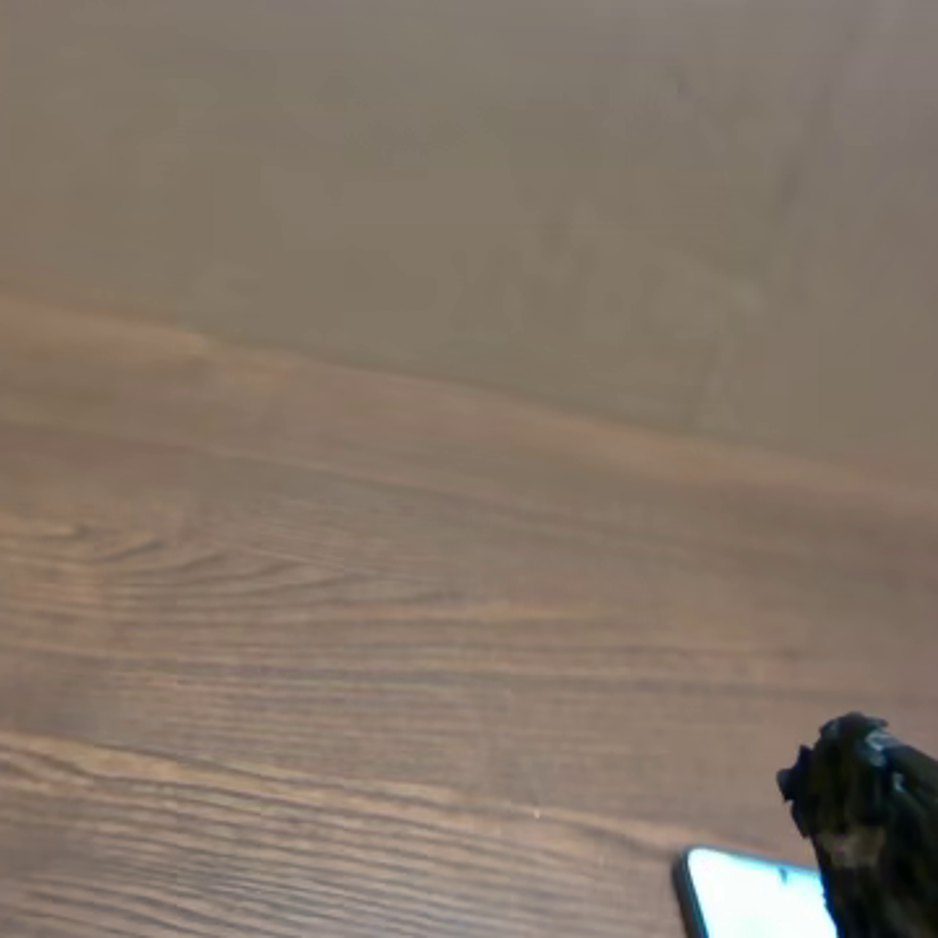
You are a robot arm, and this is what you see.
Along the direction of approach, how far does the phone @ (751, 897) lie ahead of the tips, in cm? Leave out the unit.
12.6
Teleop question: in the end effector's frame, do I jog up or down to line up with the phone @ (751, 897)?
down
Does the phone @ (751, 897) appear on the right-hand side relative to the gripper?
yes
